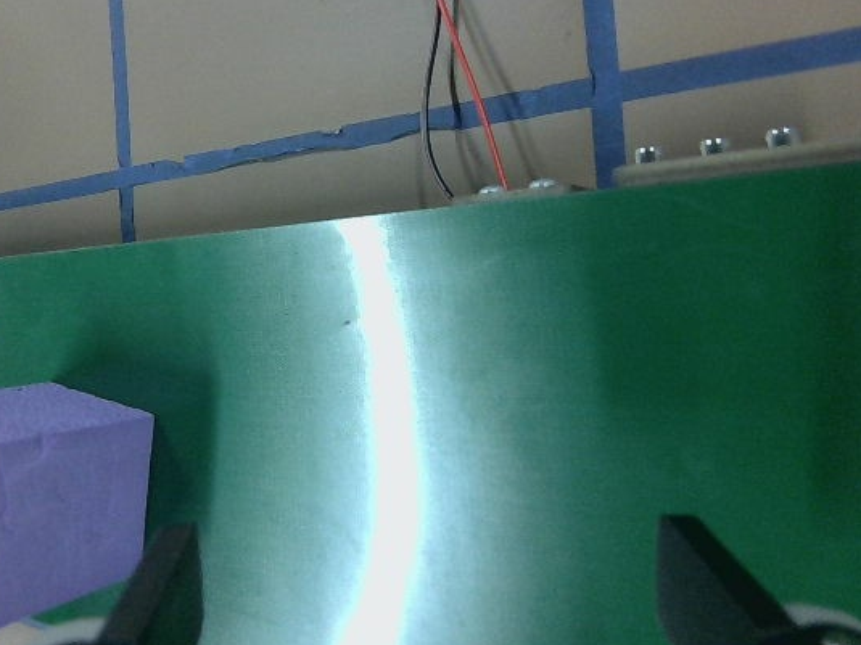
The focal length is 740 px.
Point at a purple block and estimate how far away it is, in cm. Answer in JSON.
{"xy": [20, 484], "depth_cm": 23.1}
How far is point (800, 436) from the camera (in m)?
0.16
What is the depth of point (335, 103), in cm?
30.4
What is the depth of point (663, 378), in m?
0.17
